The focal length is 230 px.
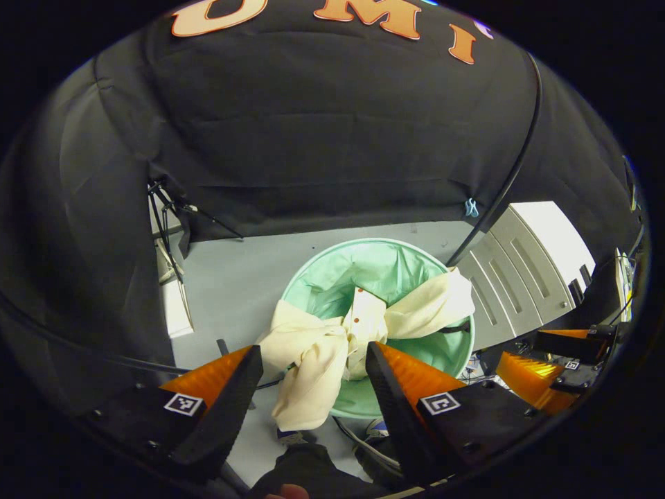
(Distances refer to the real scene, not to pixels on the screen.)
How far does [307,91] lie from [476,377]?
147.1 centimetres

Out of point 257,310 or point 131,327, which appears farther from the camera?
point 257,310

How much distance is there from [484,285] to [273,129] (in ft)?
3.004

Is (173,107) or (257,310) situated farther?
(257,310)

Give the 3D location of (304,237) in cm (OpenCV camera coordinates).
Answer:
(-12.6, -6.3, 99.5)

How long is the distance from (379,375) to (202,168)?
0.841m

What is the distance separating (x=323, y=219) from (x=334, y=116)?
514mm

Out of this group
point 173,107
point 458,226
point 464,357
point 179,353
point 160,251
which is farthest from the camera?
point 458,226

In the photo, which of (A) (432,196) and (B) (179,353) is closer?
(B) (179,353)

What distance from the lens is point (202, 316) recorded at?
2.358ft

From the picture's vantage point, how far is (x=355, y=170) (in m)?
0.799

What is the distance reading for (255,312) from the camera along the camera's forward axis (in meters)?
0.761

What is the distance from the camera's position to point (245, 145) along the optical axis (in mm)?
627

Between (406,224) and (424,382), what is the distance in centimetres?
109.0

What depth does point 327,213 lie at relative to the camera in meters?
0.968

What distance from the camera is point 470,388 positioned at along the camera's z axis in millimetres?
72

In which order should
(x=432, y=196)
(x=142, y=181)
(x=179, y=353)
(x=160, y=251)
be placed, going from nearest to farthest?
(x=142, y=181), (x=179, y=353), (x=160, y=251), (x=432, y=196)

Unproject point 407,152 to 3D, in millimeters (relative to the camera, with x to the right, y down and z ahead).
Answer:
(298, -425, 748)

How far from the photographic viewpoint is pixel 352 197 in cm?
91.1

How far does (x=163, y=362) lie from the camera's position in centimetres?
54.3

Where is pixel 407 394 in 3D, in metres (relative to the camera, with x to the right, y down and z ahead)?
(0.042, 0.085, 0.088)

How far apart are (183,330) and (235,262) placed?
1.314 ft

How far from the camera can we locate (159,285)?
75.6 centimetres
